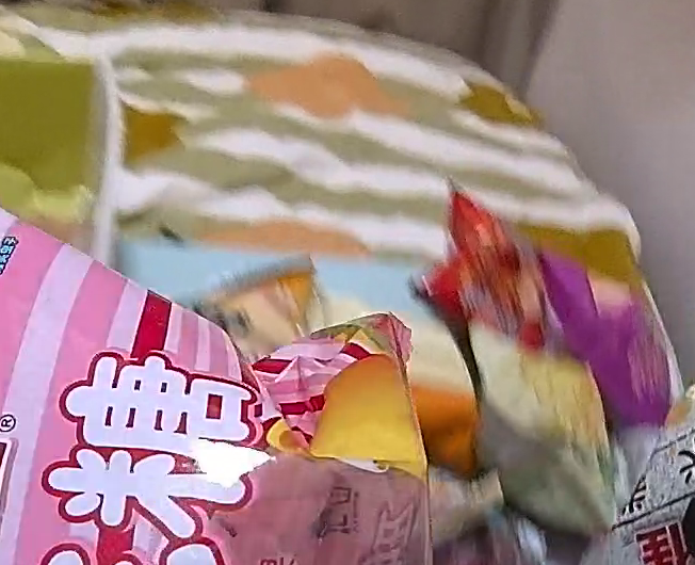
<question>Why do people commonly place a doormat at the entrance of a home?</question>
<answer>A doormat allows people to wipe dirt and moisture from their shoes before entering.</answer>
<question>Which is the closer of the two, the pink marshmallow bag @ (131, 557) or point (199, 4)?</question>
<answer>the pink marshmallow bag @ (131, 557)</answer>
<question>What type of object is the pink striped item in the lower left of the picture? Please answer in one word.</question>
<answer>Bag</answer>
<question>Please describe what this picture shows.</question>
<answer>The picture shows a blurry close-up of several colourful packages, including a pink striped bag with large white characters, in front of a surface patterned with green and white stripes.</answer>
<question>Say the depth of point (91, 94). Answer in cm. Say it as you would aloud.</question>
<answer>forty-one centimetres</answer>
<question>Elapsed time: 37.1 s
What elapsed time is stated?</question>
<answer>37.1 seconds</answer>
